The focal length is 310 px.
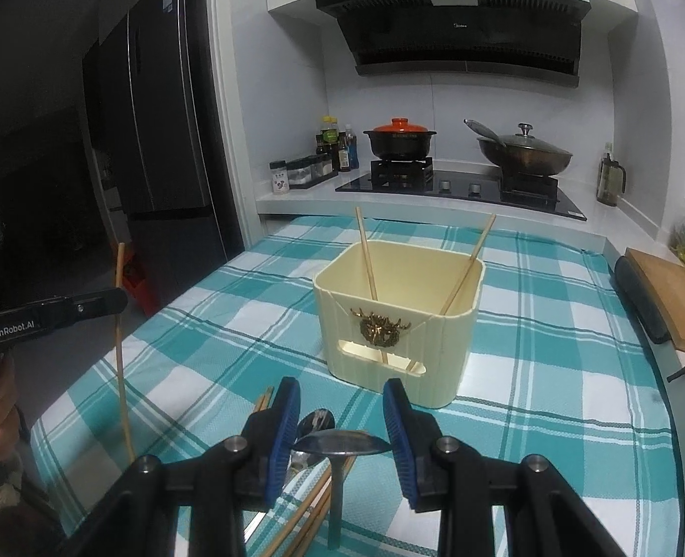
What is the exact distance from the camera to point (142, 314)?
1907mm

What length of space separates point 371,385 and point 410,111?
3.852 ft

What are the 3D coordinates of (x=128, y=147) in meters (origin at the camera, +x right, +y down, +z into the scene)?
(-0.994, -0.641, 1.079)

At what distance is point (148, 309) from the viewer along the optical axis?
163.5 centimetres

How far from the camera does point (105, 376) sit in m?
0.362

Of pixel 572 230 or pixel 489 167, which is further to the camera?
pixel 489 167

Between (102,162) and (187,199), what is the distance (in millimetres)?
1798

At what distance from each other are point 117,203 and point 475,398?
2.759 m

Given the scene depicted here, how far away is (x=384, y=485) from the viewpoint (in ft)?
0.736

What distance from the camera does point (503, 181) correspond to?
840 millimetres

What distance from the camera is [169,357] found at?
15.73 inches

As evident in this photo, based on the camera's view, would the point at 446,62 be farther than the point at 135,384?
Yes

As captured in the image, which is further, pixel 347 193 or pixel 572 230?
pixel 347 193

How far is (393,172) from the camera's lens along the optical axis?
0.966 m

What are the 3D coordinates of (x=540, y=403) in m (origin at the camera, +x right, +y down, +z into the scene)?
(0.224, 0.135, 0.269)

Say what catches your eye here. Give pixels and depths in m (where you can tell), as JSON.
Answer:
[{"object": "dark fridge", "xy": [156, 109], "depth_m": 0.888}, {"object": "wooden cutting board", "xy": [684, 304]}, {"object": "teal checked tablecloth", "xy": [544, 408], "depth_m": 0.262}, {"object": "metal spoon", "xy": [340, 446], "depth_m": 0.090}, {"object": "cream utensil holder", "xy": [402, 319], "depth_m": 0.254}]

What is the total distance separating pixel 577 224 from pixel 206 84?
1.096m

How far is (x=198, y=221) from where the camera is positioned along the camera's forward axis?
3.417ft
